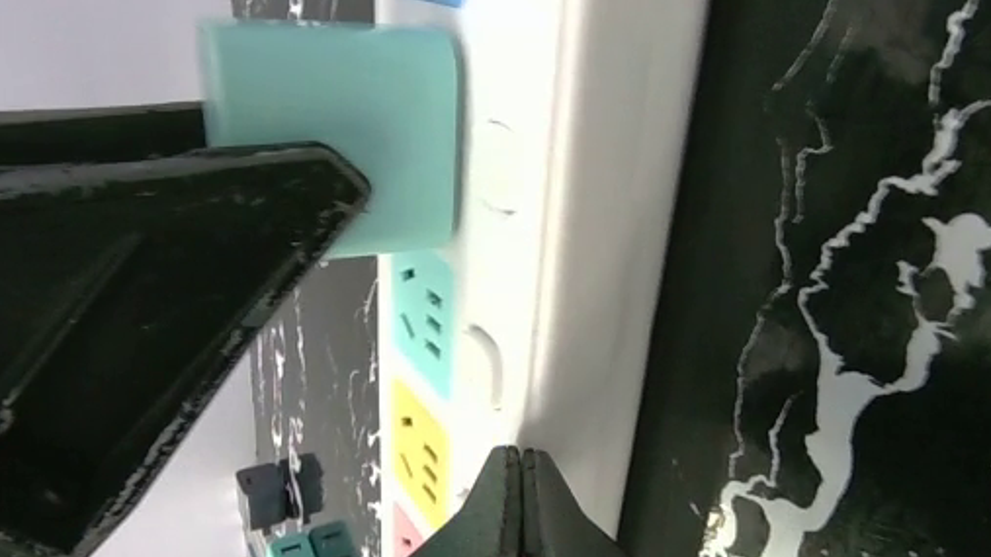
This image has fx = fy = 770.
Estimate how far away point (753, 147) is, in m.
0.125
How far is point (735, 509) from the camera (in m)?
0.145
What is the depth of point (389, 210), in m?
0.144
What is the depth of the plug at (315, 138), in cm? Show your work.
Real size ≈ 4.5 cm
Edge pixels: (206, 135), (462, 143)
Size in the image = √((462 - 206)² + (143 - 135)²) = 256 px
Distance from the camera = focal length · real size / size in the image = 770 · 4.5 / 256 = 13.5 cm
